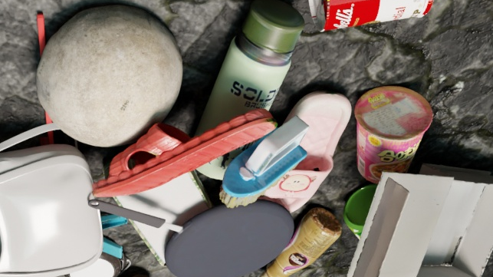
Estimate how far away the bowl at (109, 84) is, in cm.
81.8
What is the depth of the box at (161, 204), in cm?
100.7
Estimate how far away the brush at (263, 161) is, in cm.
87.2
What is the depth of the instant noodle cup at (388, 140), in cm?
94.7
